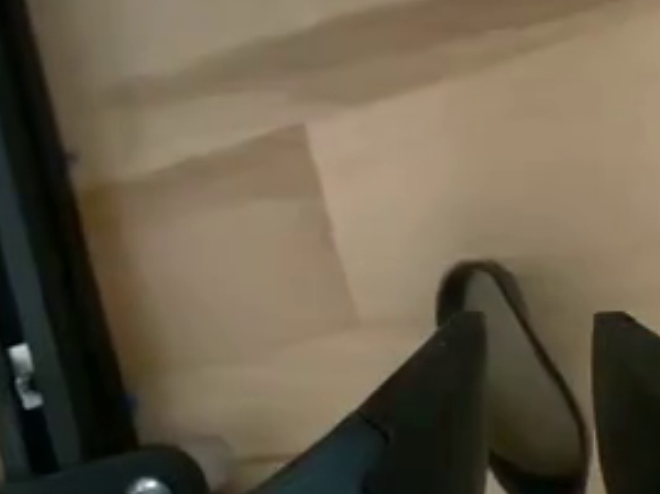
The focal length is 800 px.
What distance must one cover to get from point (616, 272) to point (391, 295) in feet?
0.154

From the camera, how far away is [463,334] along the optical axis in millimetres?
96

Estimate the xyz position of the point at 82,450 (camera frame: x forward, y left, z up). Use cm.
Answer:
(17.7, 5.0, -4.2)

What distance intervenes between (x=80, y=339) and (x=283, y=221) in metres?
0.051

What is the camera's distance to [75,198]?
0.188 meters

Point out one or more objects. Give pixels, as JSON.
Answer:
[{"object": "dark rubber band", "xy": [495, 292]}]

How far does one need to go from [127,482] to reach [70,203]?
6.2cm

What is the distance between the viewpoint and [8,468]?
18.1cm

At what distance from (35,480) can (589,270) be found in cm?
12.1

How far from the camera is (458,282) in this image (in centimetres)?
16.5

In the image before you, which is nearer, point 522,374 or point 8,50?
point 522,374

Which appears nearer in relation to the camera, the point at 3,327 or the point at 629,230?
the point at 629,230

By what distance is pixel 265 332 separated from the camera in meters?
0.178

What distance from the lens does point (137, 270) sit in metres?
0.185

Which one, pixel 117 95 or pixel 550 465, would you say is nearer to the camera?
pixel 550 465

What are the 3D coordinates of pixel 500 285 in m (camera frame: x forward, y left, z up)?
(0.162, -0.035, -0.008)

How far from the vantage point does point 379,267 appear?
0.171m

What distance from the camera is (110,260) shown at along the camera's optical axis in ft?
0.613
